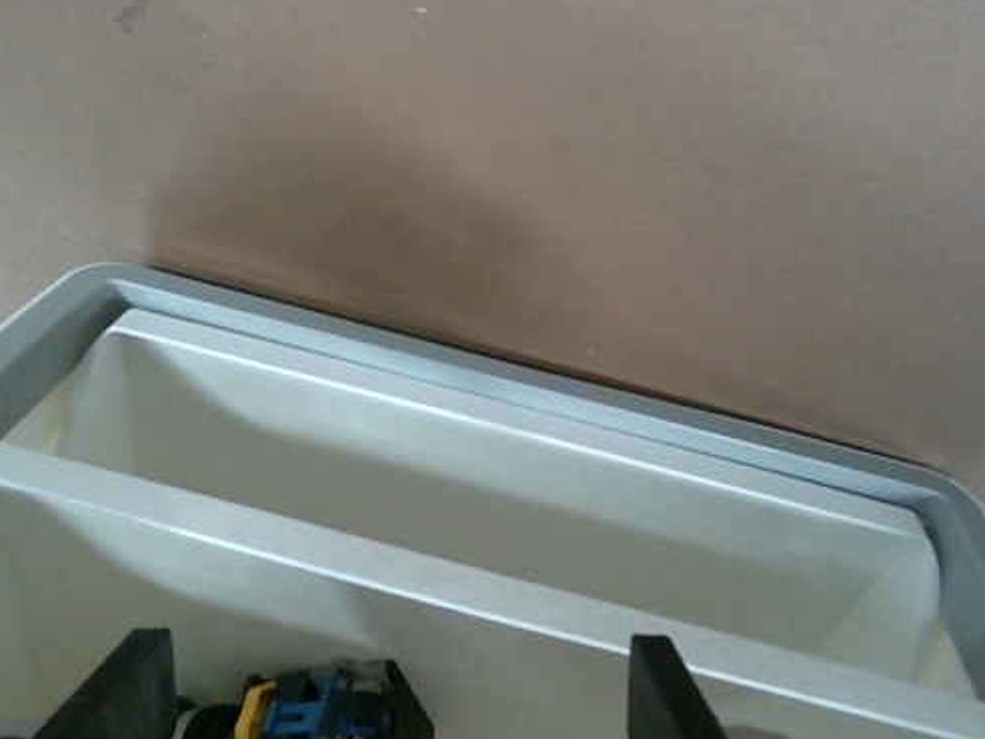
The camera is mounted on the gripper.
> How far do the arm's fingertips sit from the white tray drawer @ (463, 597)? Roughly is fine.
2 centimeters
